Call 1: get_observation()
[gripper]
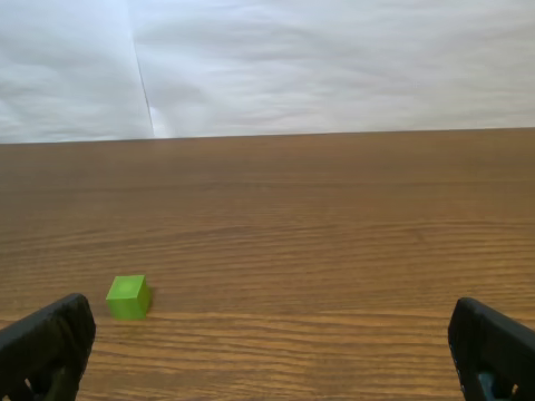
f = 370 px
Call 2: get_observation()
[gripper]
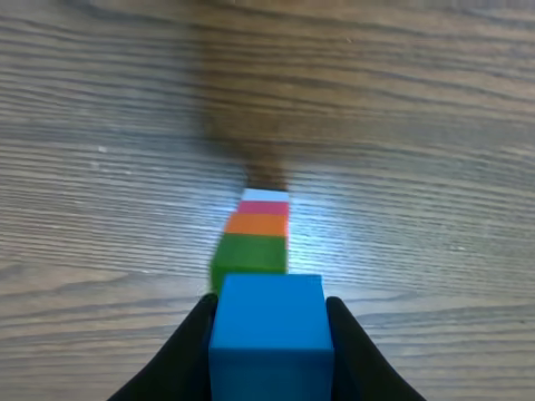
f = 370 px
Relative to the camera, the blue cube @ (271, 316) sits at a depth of 3.2in.
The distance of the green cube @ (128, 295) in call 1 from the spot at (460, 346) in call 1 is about 10.8in.
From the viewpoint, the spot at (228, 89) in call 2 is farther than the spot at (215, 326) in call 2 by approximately 4.9in.
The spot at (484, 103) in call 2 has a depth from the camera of 7.8in.
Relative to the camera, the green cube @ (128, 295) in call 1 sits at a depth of 12.1in.
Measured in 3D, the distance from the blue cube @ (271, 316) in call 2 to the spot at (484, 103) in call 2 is 7.2in.
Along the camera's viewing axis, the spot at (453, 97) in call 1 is 23.3in out.
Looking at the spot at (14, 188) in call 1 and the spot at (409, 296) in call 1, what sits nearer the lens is the spot at (409, 296) in call 1.
